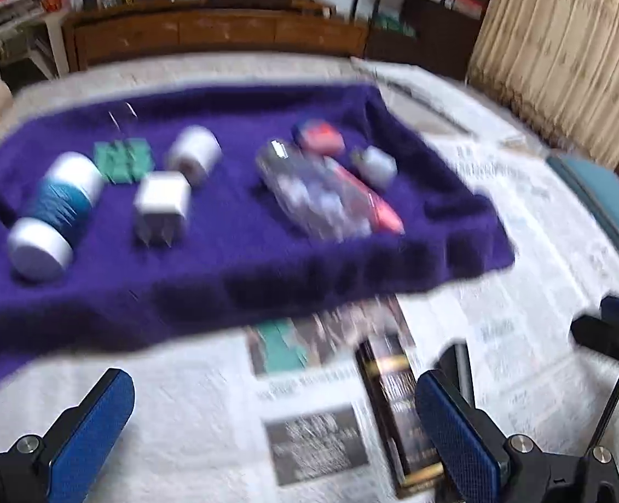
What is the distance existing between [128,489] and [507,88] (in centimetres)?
291.2

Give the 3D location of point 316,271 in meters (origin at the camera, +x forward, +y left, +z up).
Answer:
(0.151, -0.003, -0.009)

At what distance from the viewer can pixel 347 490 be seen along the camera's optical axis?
11.4 centimetres

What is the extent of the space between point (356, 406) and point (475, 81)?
117.40 inches

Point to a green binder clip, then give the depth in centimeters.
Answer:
[122,159], 20.1 centimeters

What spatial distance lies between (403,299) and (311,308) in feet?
0.189

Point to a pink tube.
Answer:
(376, 204)

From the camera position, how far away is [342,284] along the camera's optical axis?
0.164 meters

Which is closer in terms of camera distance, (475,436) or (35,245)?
(475,436)

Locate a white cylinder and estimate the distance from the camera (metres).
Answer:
[196,159], 0.195 metres

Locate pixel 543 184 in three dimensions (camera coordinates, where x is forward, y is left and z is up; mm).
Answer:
(367, -315, 95)

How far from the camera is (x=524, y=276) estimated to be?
0.229m

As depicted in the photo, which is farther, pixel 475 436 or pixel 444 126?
pixel 444 126

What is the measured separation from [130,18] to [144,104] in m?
1.793

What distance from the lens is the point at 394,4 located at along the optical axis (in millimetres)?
2056

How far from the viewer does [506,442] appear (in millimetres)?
64

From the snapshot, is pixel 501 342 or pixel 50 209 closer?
pixel 50 209

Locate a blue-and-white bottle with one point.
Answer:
(57,219)

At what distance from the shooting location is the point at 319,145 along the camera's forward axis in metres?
0.251

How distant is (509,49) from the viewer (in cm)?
189.2

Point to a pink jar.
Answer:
(319, 137)

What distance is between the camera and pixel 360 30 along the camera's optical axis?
1.831m

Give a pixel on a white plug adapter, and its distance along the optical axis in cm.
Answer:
[163, 208], 16.1 cm
